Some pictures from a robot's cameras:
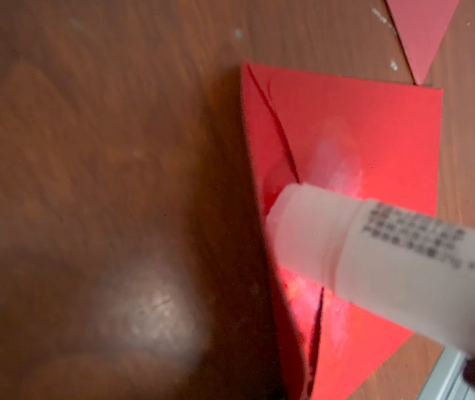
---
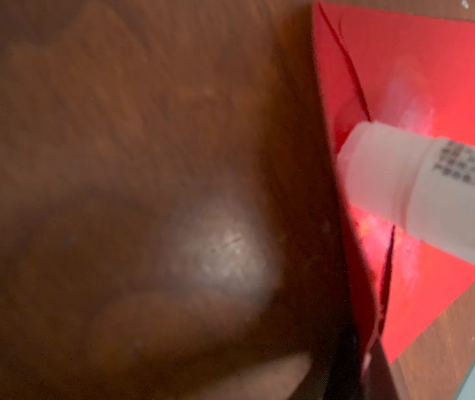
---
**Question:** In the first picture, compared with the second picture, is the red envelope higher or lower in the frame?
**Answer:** lower

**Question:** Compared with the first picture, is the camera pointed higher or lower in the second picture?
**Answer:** lower

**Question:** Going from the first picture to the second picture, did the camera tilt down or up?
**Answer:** down

